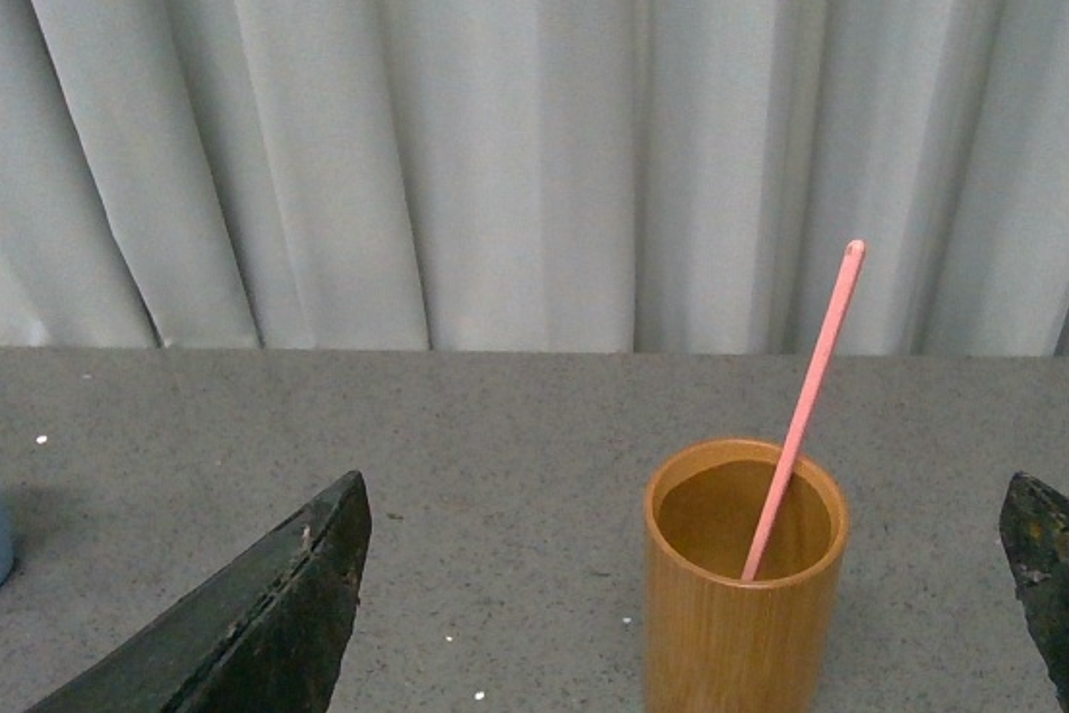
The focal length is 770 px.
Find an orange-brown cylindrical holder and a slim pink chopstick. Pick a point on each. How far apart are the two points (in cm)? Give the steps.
Orange-brown cylindrical holder: pixel (733, 648), depth ≈ 29.2 cm
Slim pink chopstick: pixel (849, 272), depth ≈ 27.6 cm
Offset across the image ≈ 14.7 cm
Depth offset = 29.2 - 27.6 = 1.6 cm
Distance = √(offset across the image² + depth offset²) = √(14.7² + 1.6²) = 14.8 cm
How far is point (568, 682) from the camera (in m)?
0.38
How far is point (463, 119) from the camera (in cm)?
54.7
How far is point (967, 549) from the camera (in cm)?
45.5
